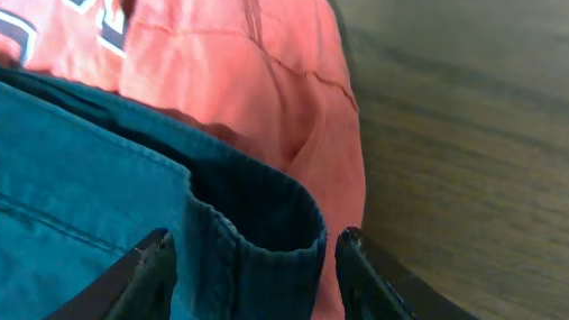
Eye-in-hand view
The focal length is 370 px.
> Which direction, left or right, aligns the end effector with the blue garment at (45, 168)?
left
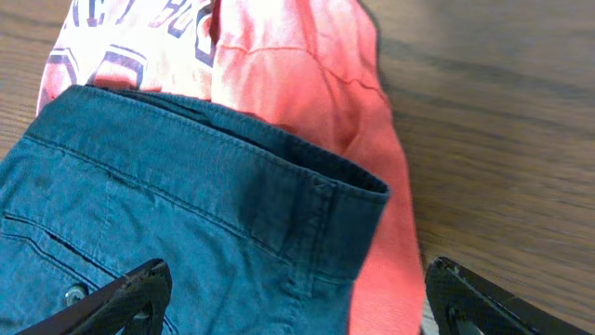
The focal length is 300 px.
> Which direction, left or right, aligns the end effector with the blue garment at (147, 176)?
left
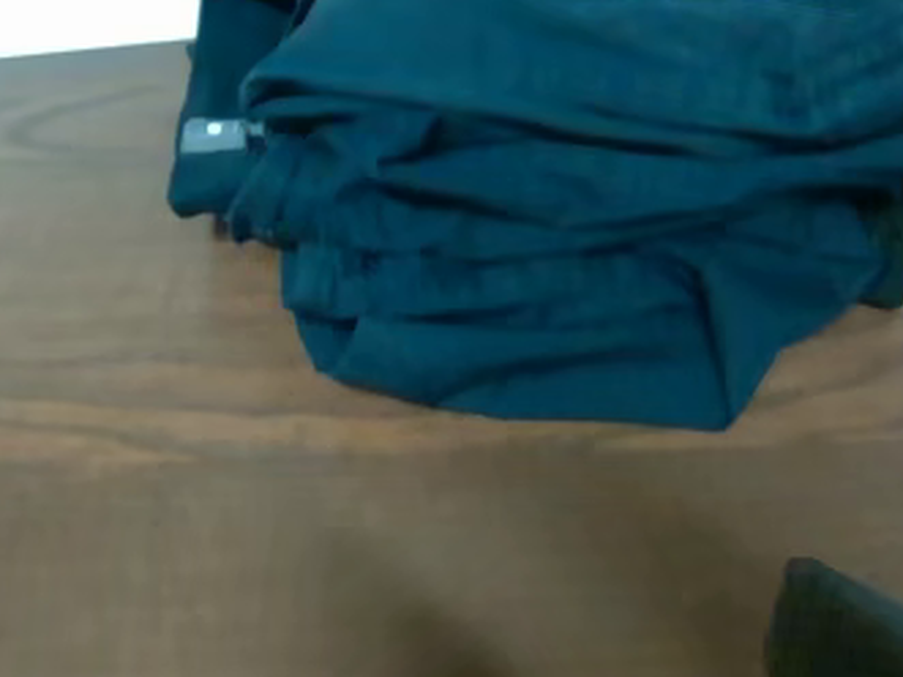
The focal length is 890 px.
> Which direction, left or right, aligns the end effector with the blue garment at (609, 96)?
right
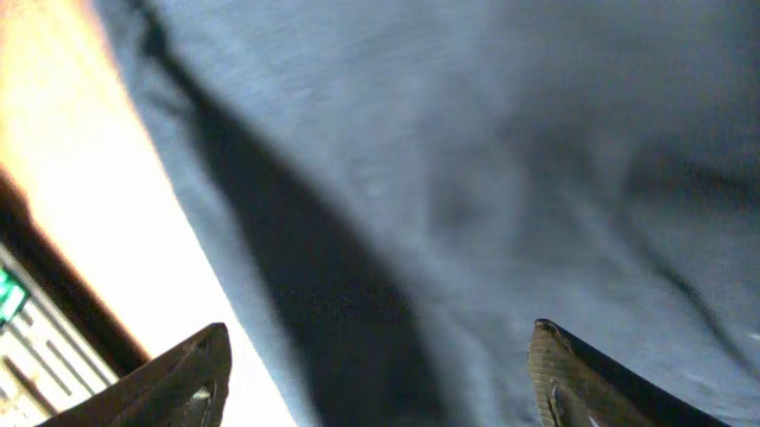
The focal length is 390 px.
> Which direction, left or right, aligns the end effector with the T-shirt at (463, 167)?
right
